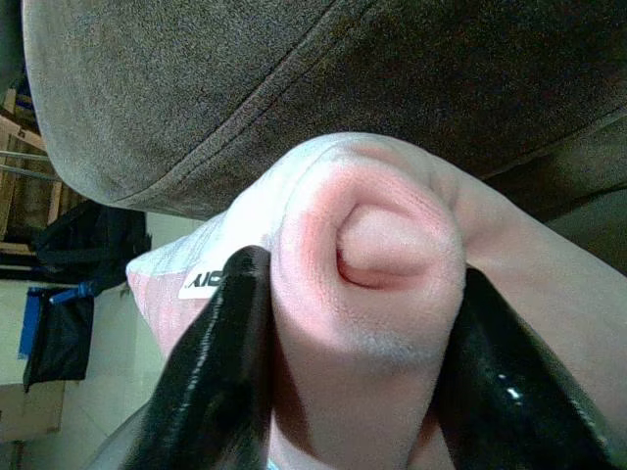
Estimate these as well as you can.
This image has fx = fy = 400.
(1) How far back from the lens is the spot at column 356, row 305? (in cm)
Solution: Roughly 6.7 cm
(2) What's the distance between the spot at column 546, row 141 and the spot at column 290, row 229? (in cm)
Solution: Roughly 17.0 cm
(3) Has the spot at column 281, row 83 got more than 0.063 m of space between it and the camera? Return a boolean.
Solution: True
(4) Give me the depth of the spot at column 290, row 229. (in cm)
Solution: Roughly 7.2 cm
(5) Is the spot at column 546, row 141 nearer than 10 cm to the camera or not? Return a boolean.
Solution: False
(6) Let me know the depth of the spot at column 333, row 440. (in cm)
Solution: Roughly 7.3 cm
